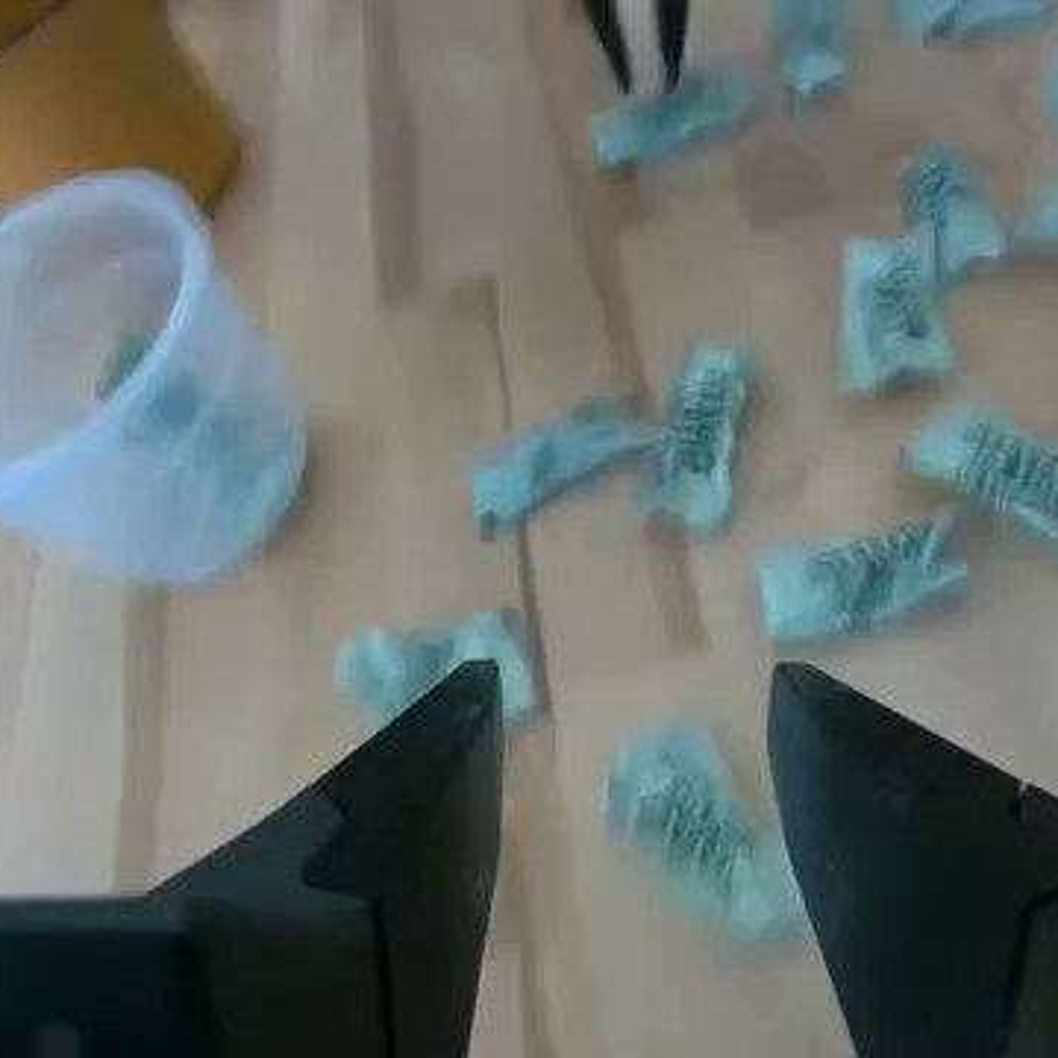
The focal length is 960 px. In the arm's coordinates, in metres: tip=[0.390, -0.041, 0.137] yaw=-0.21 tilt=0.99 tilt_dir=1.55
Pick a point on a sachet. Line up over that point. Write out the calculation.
Sachet: pixel (689, 833)
Spot straight below the gripper: (754, 938)
Offset right in the image ≈ -0.012 m
Offset up in the image ≈ 0.024 m
Image right, in the arm's axes = (cos(yaw), sin(yaw)) = (cos(-0.21), sin(-0.21)) = (0.978, -0.208)
Image up, in the arm's axes = (-sin(yaw), cos(yaw)) = (0.208, 0.978)
Move = offset right × image right + offset up × image up = -0.012 × (0.978, -0.208) + 0.024 × (0.208, 0.978) = (-0.007, 0.026) m
New position = tip + move = (0.390, -0.041) + (-0.007, 0.026) = (0.383, -0.015) m
Length of the move = √((-0.007)² + 0.026²) = 0.027 m
Lined up to begin with (within 0.02 m)? 0.027 ≥ 0.02, so no
